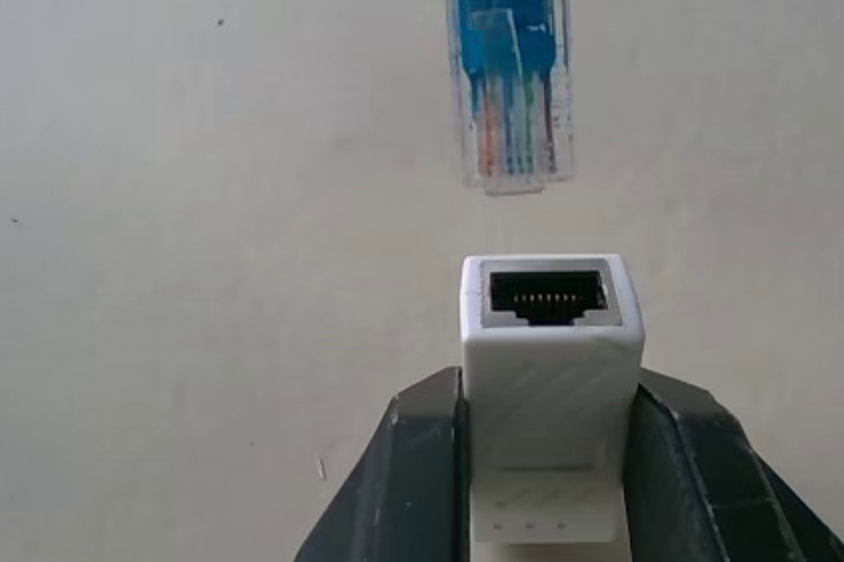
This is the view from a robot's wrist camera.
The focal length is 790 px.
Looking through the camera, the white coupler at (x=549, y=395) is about 9 cm away.
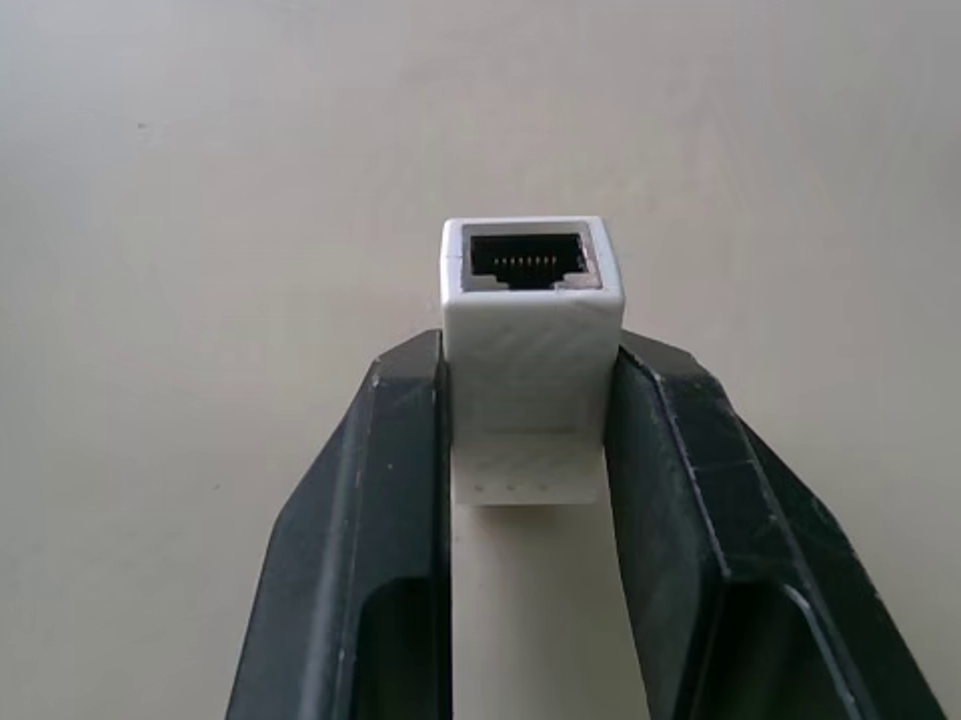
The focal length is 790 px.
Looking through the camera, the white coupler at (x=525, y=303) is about 8 cm away.
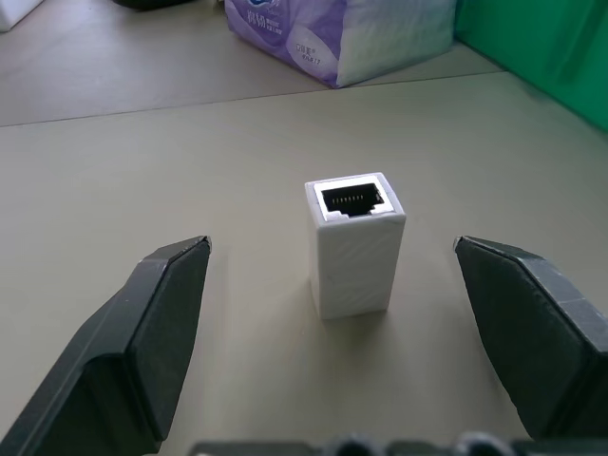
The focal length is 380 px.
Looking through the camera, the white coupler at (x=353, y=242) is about 9 cm away.
